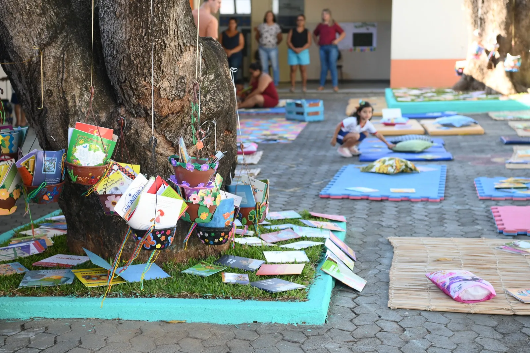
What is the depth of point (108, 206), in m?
3.730
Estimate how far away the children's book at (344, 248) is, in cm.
471.9
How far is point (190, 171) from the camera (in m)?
3.572
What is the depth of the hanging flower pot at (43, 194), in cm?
386.5
